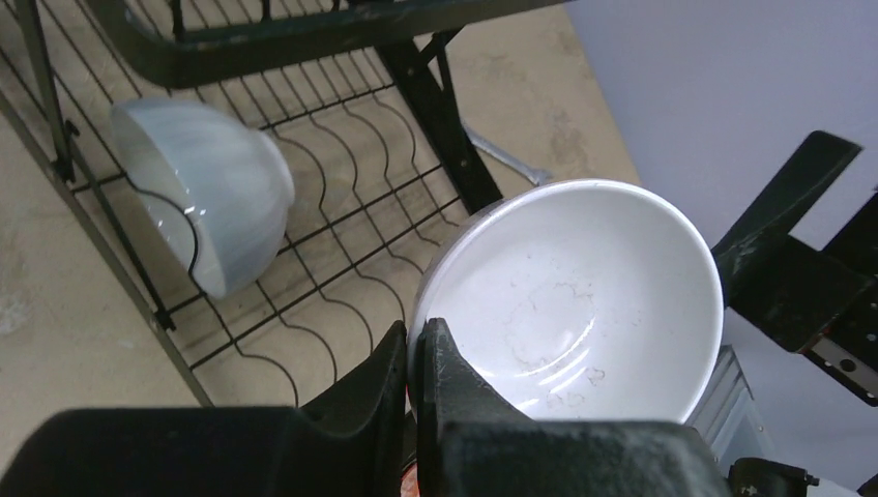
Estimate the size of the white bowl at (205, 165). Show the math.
True span ~ 10.2 cm
Opposite edges: (166, 98), (263, 270)
Span in pixels = sqrt((263 - 166)**2 + (270 - 98)**2) = 197 px
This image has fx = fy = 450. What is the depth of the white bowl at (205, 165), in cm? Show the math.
Distance from the camera = focal length * true span / span in pixels = 450 * 10.2 / 197 = 23.3 cm
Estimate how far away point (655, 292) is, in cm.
16.0
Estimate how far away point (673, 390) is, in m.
0.16
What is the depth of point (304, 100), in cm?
39.1
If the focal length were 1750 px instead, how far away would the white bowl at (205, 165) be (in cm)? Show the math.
Distance from the camera = focal length * true span / span in pixels = 1750 * 10.2 / 197 = 90.6 cm
